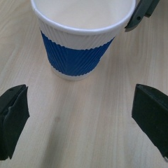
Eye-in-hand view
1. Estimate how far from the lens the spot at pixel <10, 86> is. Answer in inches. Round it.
7 inches
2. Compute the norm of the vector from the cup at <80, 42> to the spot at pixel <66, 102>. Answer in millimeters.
80 millimeters
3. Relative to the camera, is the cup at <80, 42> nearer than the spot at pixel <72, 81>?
yes
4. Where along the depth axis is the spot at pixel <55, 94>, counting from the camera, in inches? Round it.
7 inches
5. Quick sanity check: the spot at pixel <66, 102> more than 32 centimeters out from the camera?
no
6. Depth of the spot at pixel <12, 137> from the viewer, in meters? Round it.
0.07 meters
